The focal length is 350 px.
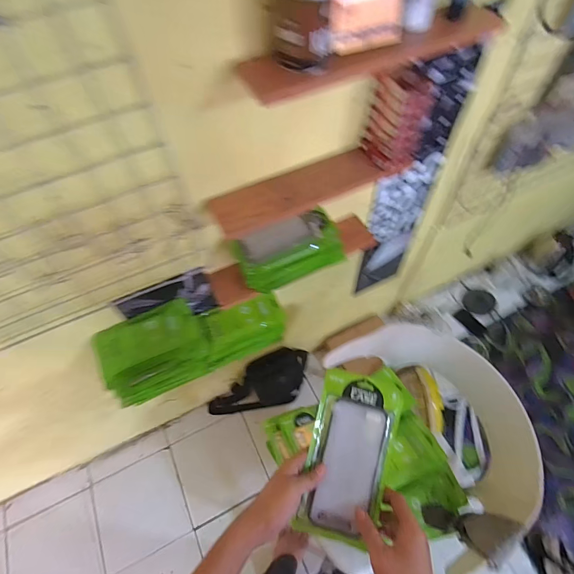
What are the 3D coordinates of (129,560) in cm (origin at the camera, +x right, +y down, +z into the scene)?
(-52.4, 91.1, 117.2)

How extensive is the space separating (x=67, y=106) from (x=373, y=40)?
1.339 feet

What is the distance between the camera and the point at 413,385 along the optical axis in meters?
1.24

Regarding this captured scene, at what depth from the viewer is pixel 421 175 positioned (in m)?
0.89

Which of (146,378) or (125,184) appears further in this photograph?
(146,378)

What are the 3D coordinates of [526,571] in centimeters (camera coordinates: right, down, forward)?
(76.5, 91.0, 112.7)

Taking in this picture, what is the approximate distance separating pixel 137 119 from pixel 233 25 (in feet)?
0.57

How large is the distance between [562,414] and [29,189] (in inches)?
71.05

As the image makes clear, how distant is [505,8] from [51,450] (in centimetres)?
162.2

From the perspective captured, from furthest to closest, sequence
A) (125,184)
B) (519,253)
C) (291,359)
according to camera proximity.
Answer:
1. (519,253)
2. (291,359)
3. (125,184)

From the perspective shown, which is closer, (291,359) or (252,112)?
(252,112)

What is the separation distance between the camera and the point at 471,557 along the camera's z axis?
2.150 ft

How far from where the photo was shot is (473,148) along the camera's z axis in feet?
2.83

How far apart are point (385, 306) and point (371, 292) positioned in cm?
18.3

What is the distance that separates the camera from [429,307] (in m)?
1.48

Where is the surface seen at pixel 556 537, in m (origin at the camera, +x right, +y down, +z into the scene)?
(0.888, 0.824, 1.160)

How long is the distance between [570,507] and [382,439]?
1.26 meters

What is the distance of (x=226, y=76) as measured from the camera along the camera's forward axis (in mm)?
498

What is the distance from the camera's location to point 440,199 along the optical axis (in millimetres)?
1016

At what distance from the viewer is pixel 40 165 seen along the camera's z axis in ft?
1.48

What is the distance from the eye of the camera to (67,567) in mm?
1155

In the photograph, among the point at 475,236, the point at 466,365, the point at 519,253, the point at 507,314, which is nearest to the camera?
the point at 466,365

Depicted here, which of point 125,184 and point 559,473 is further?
point 559,473
